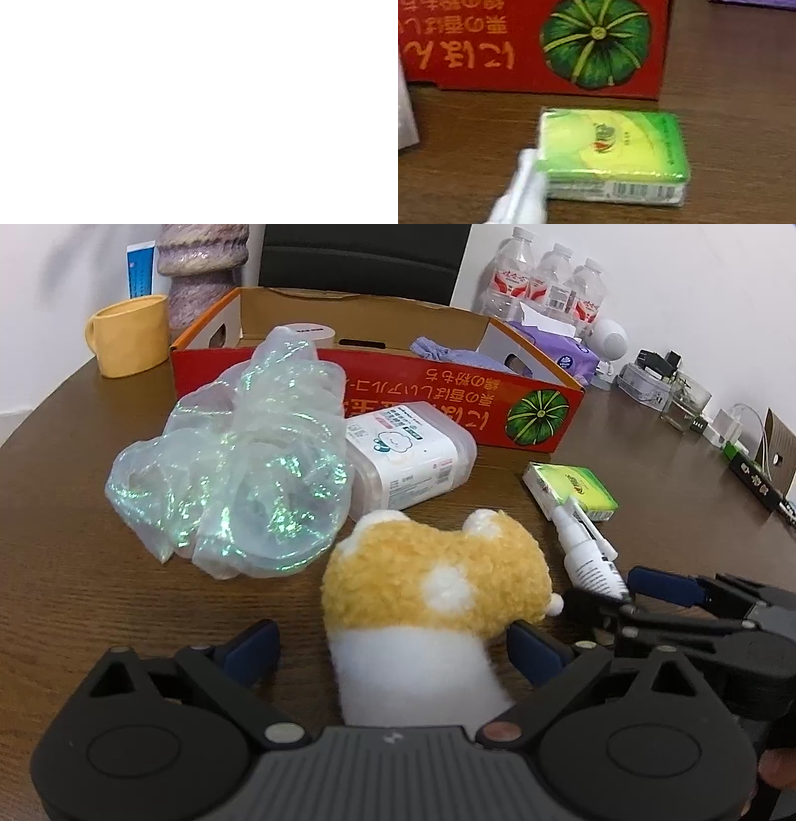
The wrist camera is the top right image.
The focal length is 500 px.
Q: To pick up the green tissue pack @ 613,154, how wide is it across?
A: 6.2 centimeters.
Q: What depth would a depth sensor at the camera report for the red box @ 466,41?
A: 26.8 centimeters.
